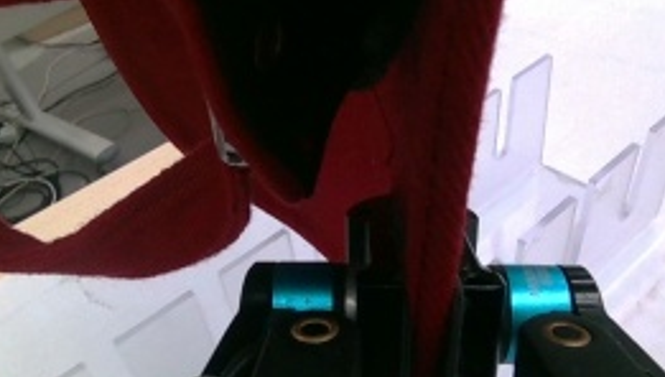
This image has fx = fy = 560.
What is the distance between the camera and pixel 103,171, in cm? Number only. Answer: 151.3
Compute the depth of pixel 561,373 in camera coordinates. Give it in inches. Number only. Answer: 2.5
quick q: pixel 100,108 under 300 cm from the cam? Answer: Yep.
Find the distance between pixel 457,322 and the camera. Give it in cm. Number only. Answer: 7.9
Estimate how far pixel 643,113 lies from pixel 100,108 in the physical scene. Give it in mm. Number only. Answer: 1755
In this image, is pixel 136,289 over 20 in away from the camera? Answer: Nope.
